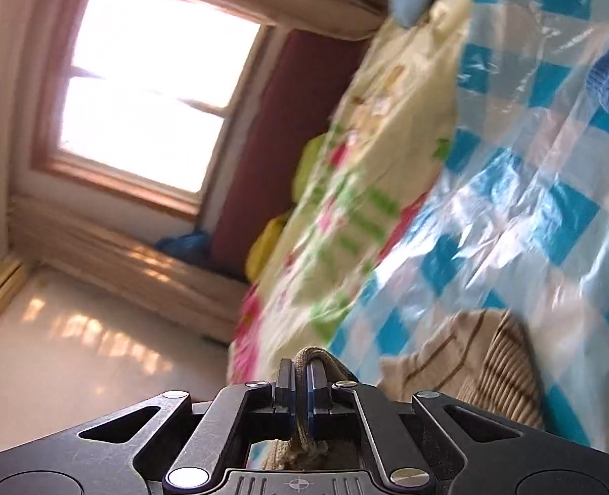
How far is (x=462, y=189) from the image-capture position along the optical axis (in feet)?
1.30

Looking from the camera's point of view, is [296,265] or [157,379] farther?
[157,379]

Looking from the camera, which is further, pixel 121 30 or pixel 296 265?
pixel 121 30

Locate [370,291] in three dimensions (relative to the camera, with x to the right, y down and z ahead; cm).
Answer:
(9.2, 6.1, 51.6)

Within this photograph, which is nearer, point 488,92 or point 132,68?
point 488,92

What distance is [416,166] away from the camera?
49.2 cm

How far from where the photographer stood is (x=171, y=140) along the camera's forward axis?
93.09 inches

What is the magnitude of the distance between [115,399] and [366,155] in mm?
2133

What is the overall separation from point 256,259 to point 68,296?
1502 mm

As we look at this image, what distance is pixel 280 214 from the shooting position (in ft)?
7.21

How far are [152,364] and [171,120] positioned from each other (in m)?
1.62

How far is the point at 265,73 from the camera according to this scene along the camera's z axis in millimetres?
1994

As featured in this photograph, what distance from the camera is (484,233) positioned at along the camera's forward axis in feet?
1.08

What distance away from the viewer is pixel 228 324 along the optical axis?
2.46m

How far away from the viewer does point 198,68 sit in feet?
6.96

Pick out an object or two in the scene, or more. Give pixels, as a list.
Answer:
- window (147, 93)

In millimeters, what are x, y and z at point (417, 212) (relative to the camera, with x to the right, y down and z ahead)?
(151, -48, 489)

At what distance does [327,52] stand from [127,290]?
1.99 m
